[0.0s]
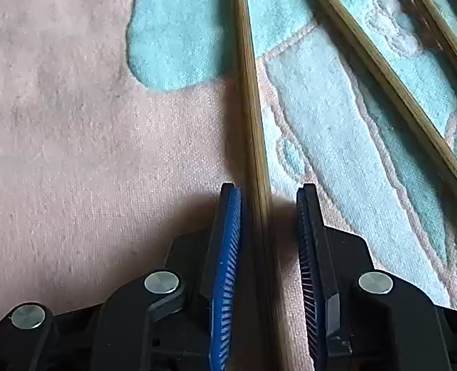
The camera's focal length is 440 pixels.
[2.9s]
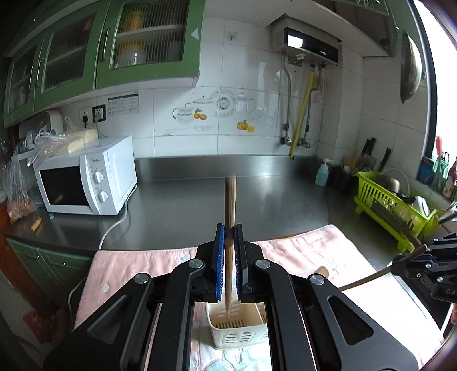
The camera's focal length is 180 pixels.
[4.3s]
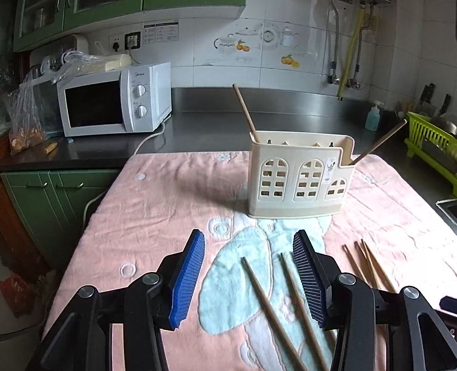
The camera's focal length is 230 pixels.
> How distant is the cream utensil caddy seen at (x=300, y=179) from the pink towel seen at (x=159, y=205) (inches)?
around 10.5 inches
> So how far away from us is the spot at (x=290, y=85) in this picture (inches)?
around 41.2 inches
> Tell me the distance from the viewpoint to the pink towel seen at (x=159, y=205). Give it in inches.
around 16.9 inches
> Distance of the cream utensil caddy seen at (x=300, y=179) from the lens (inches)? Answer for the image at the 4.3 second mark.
around 14.2 inches
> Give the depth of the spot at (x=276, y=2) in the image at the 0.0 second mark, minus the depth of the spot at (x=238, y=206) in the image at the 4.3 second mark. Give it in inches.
-10.1 inches
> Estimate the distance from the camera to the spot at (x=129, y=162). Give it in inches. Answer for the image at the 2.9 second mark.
around 27.1 inches
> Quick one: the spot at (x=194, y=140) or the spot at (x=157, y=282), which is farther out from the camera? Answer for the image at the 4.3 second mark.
the spot at (x=194, y=140)
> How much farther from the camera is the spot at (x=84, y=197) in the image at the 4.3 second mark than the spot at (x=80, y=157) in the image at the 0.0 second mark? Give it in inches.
22.2 inches
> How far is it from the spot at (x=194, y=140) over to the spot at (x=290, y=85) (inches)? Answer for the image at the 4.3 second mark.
around 25.1 inches
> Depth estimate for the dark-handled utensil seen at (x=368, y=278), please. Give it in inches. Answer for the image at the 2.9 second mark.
around 12.8 inches
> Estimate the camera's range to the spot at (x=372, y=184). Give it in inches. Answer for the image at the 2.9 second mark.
around 22.6 inches
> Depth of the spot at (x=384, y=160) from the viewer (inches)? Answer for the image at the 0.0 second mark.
around 5.4 inches
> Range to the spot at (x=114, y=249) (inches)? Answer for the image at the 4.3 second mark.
around 12.8 inches
